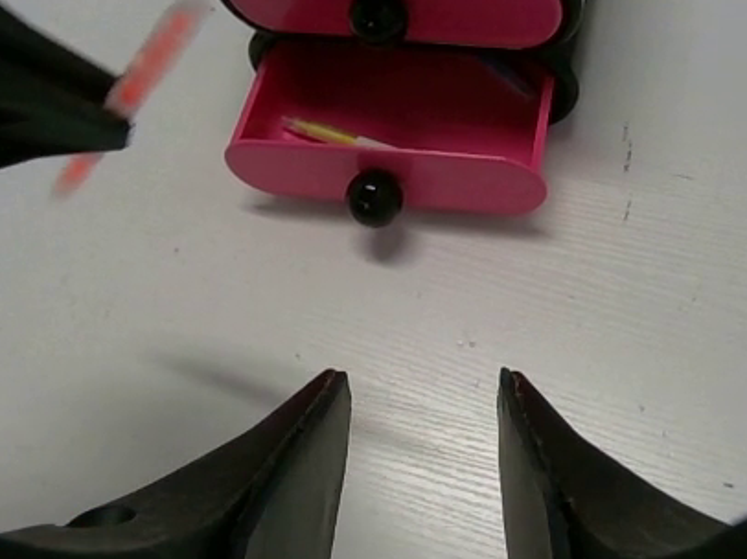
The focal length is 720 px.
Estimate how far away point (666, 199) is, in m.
0.40
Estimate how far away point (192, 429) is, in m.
0.38
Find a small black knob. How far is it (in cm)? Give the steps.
Location: (376, 11)
Opposite edges: (350, 15), (407, 15)
Size in pixels = 407 − 350 = 57 px
Actual size ≈ 2.8 cm
Depth = focal length × actual size ÷ size in pixels = 720 × 2.8 ÷ 57 = 35.4 cm
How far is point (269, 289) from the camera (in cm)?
40.7
